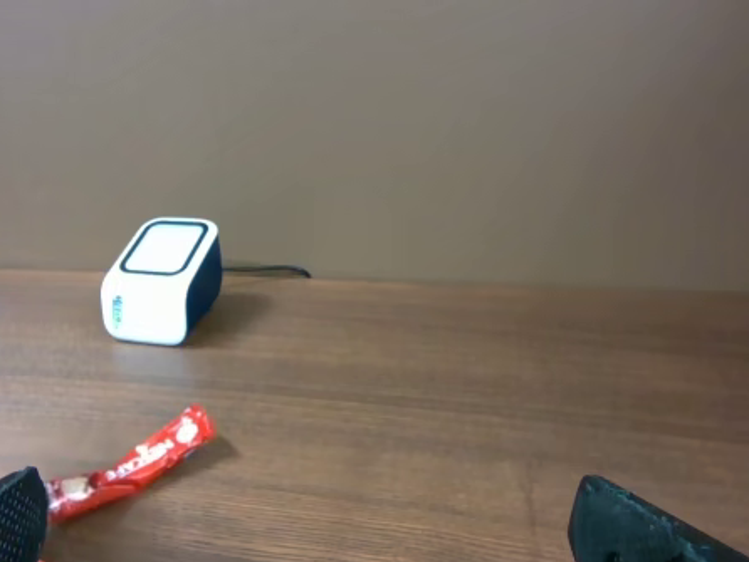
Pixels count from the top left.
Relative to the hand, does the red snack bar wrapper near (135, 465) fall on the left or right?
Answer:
Left.
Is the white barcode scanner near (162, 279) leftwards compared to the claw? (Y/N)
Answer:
Y.
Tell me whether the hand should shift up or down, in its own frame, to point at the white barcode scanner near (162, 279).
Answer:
Down.
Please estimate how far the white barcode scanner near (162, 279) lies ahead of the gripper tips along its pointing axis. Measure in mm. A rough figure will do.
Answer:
390 millimetres.
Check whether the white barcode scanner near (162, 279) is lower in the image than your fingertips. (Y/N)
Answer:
N.
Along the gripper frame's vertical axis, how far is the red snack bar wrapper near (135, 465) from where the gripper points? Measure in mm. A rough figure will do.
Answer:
174 millimetres down.
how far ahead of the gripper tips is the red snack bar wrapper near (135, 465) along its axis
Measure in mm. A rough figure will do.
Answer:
205 millimetres.
